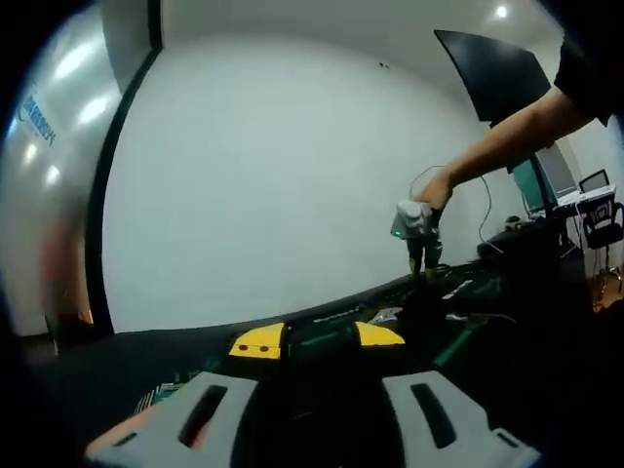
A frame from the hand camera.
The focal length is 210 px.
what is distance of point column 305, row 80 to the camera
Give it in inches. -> The depth is 34.5 inches.
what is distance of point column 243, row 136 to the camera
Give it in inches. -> The depth is 27.3 inches.
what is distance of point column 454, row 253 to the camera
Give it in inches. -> The depth is 38.9 inches.
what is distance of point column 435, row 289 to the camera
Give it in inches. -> The depth is 13.7 inches.
